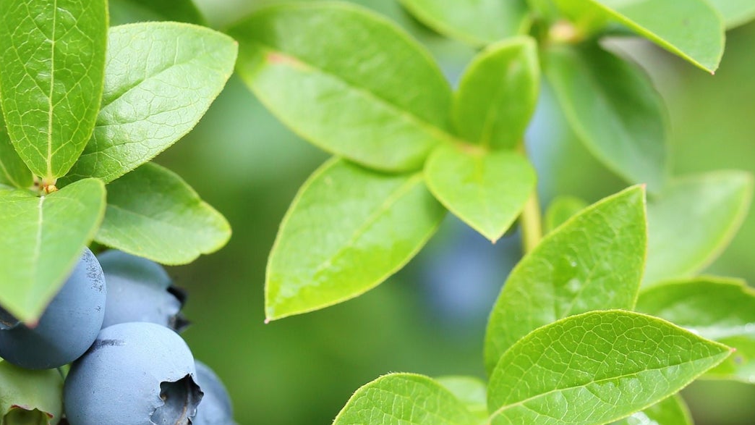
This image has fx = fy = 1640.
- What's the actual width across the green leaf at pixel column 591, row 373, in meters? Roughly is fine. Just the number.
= 0.01
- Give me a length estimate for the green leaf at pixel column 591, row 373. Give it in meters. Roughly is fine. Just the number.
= 0.02
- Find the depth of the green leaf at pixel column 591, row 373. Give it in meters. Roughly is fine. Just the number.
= 0.16
